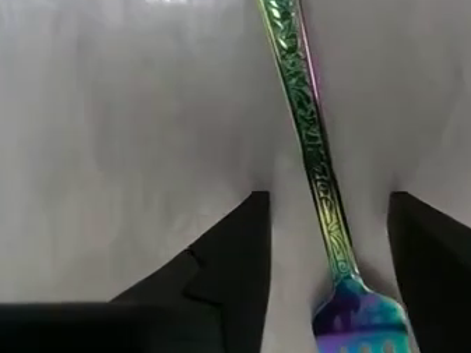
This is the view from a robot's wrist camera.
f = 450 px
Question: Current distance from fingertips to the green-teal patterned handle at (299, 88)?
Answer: approx 32 millimetres

